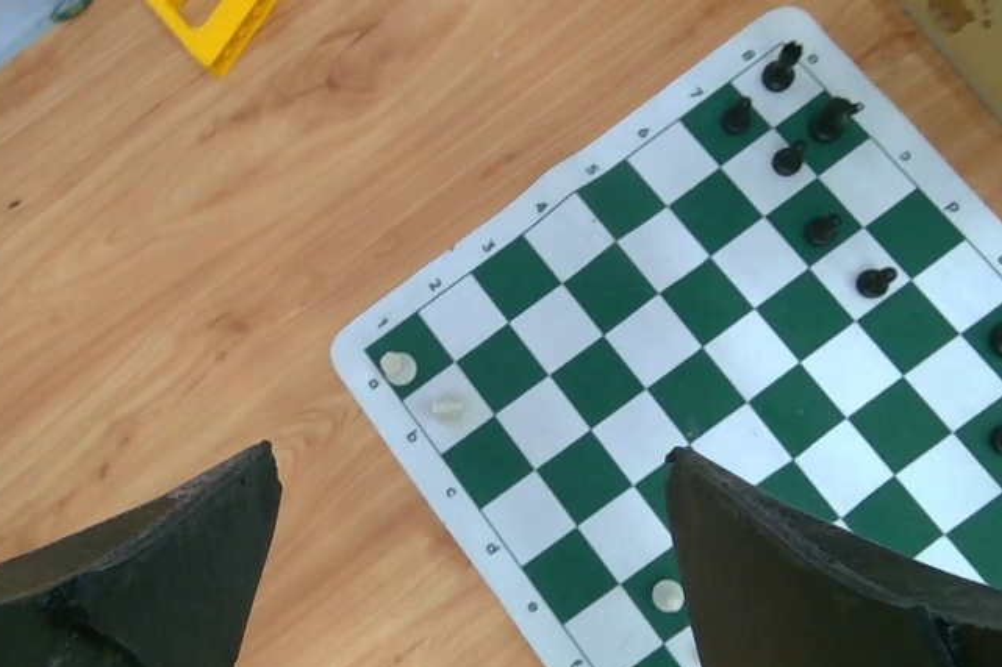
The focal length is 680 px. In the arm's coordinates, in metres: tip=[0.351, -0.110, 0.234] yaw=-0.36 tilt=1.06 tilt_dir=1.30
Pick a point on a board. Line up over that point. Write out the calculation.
Board: pixel (633, 324)
Spot straight below the gripper: (532, 478)
Gap right in the image ≈ 0.056 m
Gap up in the image ≈ 0.084 m
Image right, in the arm's axes = (cos(yaw), sin(yaw)) = (cos(-0.36), sin(-0.36)) = (0.936, -0.352)
Image up, in the arm's axes = (-sin(yaw), cos(yaw)) = (0.352, 0.936)
Move = gap right · image right + gap up · image up = 0.056 · (0.936, -0.352) + 0.084 · (0.352, 0.936) = (0.082, 0.059) m
Target = tip + move = (0.351, -0.110) + (0.082, 0.059) = (0.433, -0.051) m
Distance to move = √(0.082² + 0.059²) = 0.101 m
Already lined up (within 0.02 m)? 0.101 ≥ 0.02, so no
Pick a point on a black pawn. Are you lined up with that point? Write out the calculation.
Black pawn: pixel (776, 78)
Spot straight below the gripper: (532, 478)
Gap right in the image ≈ 0.136 m
Gap up in the image ≈ 0.220 m
Image right, in the arm's axes = (cos(yaw), sin(yaw)) = (cos(-0.36), sin(-0.36)) = (0.936, -0.352)
Image up, in the arm's axes = (-sin(yaw), cos(yaw)) = (0.352, 0.936)
Move = gap right · image right + gap up · image up = 0.136 · (0.936, -0.352) + 0.220 · (0.352, 0.936) = (0.205, 0.158) m
Target = tip + move = (0.351, -0.110) + (0.205, 0.158) = (0.556, 0.048) m
Distance to move = √(0.205² + 0.158²) = 0.259 m
Lined up (within 0.02 m)? 0.259 ≥ 0.02, so no
